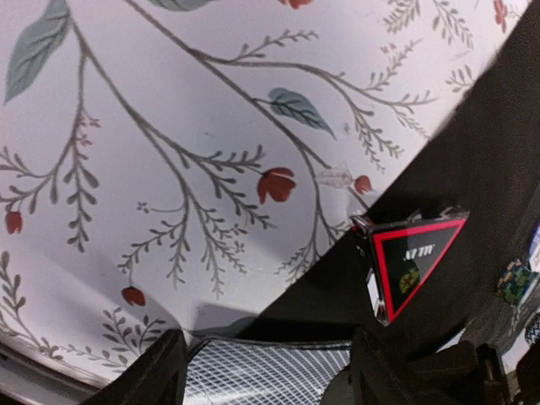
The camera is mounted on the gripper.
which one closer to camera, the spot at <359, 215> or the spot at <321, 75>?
The spot at <321, 75>
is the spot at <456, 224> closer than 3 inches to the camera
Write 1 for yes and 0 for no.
0
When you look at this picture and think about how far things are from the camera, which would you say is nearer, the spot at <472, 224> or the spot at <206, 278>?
The spot at <206, 278>
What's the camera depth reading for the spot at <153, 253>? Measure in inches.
3.1 inches
